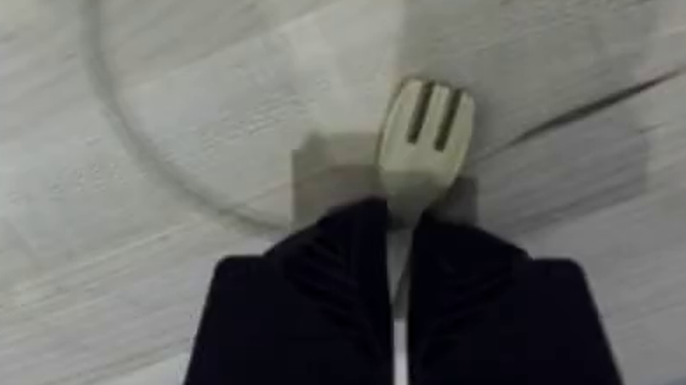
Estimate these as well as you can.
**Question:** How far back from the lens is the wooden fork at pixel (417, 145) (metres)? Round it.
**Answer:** 0.19 m

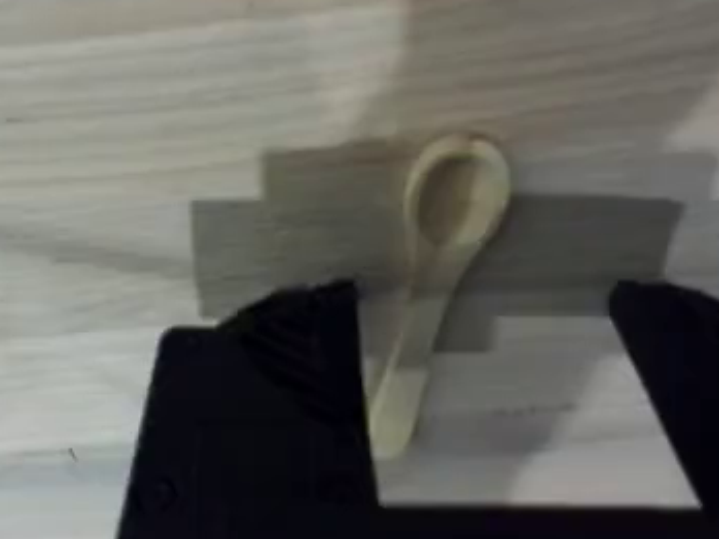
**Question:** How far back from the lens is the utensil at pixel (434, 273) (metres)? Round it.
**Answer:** 0.20 m

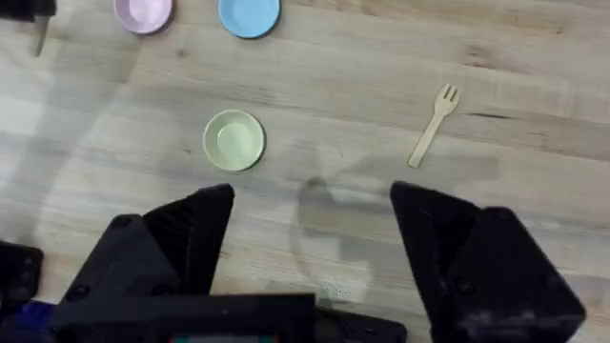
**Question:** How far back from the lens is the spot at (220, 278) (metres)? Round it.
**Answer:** 0.46 m

